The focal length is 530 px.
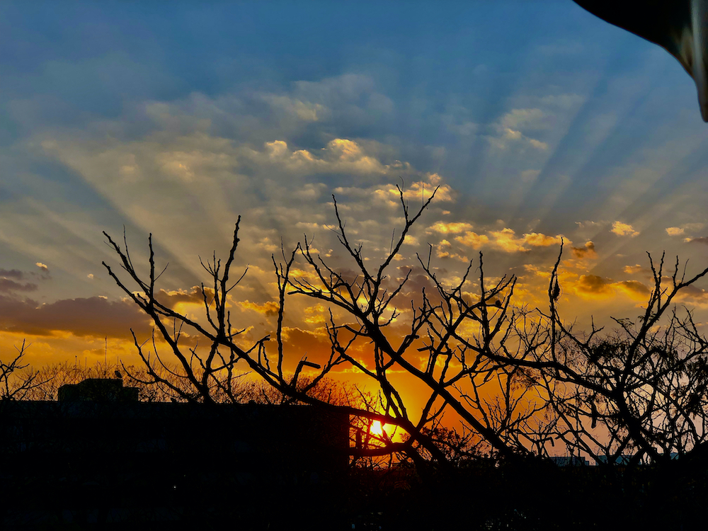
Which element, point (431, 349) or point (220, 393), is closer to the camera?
point (431, 349)

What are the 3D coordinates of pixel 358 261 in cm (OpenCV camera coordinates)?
(4, -3, 460)

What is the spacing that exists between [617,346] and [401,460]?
312cm

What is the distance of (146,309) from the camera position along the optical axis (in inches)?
150

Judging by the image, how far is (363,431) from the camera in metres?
4.24

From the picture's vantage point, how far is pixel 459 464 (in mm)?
4812

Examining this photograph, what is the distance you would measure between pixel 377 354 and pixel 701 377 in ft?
15.0

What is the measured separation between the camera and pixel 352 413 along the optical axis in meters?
3.65

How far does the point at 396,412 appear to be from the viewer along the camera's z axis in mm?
4141

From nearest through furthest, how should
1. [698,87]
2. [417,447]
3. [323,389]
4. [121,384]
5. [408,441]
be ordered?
[698,87] → [408,441] → [417,447] → [323,389] → [121,384]

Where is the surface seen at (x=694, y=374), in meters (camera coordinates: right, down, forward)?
(4.20, 1.35, 6.58)

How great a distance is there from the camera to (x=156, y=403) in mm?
36281

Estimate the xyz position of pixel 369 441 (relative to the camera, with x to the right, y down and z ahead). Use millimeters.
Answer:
(143, 1579, 4793)

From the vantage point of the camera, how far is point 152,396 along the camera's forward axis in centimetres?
3338

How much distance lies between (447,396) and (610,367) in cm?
147

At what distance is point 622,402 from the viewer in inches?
144

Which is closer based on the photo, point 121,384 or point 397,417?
point 397,417

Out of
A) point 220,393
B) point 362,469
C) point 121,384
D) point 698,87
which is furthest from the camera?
point 121,384

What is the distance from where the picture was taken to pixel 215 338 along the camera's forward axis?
12.6 feet

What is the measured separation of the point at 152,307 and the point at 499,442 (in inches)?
105

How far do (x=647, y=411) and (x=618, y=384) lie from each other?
4.63 feet

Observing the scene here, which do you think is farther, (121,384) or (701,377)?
(121,384)

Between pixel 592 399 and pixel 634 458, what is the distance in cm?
216
